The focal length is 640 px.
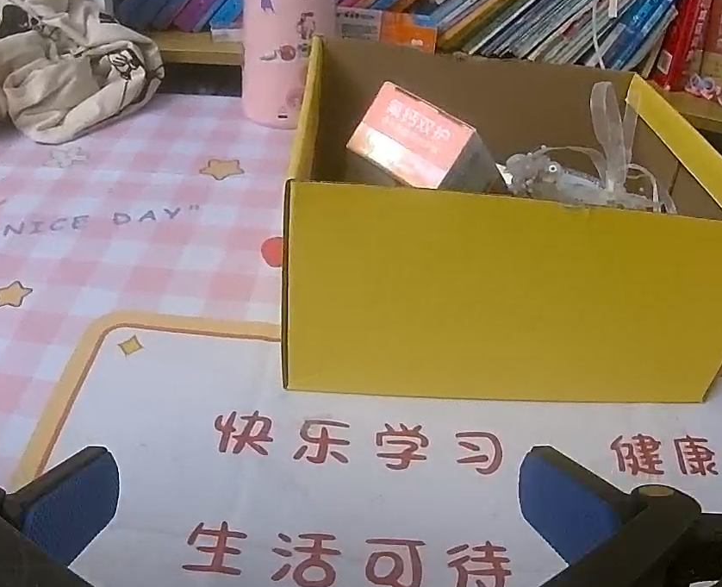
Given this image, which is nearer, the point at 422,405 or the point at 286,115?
the point at 422,405

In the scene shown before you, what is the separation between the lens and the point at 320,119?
1.443 feet

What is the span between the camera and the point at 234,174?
0.501m

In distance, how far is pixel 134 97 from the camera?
58.3cm

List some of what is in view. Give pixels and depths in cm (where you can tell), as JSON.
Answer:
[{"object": "clear ribbon-tied packet", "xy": [603, 189]}, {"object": "yellow cardboard box", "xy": [508, 295], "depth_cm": 28.2}, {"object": "small orange carton", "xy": [409, 140], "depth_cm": 30.7}, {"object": "pink cylindrical tin", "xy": [290, 35], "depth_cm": 52.3}, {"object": "white printed mat", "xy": [422, 501], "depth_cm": 28.1}]

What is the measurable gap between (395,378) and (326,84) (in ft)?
0.742

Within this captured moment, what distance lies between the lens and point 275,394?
1.063ft

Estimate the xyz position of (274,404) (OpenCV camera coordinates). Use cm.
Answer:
(-4.3, 5.6, 31.8)

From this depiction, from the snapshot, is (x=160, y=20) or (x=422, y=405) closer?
(x=422, y=405)

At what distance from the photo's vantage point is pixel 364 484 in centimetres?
28.6

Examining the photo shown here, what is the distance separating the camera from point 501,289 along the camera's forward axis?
11.04 inches

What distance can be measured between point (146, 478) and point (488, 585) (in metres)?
0.159

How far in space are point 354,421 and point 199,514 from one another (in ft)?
0.296

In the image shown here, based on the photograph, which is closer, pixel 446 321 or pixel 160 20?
pixel 446 321

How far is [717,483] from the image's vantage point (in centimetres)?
29.5

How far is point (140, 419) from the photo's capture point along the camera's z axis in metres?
0.302

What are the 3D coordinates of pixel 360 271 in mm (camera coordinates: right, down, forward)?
(0, -9, 277)

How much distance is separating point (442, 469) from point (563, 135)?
0.281 meters
